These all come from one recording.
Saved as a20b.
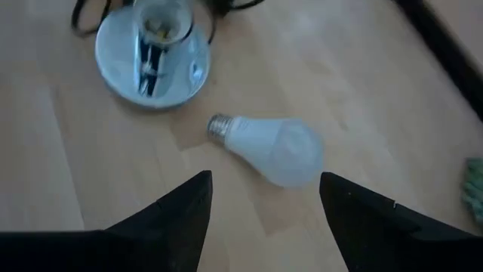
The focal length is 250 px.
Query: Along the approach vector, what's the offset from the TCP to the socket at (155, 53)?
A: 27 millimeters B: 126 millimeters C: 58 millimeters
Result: B
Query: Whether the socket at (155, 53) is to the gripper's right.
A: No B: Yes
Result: A
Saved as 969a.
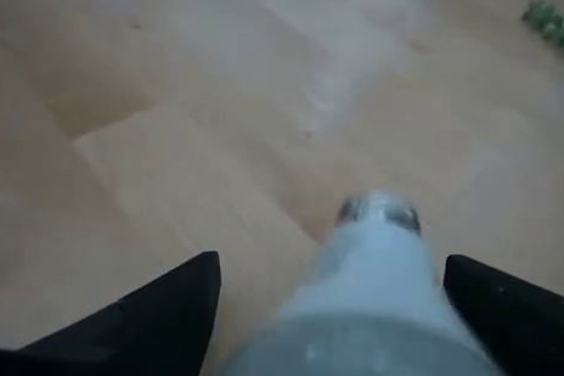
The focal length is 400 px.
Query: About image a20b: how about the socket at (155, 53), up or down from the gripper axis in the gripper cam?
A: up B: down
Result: A
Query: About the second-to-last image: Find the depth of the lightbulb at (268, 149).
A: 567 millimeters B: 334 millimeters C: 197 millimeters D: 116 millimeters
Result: C
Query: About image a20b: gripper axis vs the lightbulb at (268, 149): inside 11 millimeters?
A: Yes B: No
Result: B
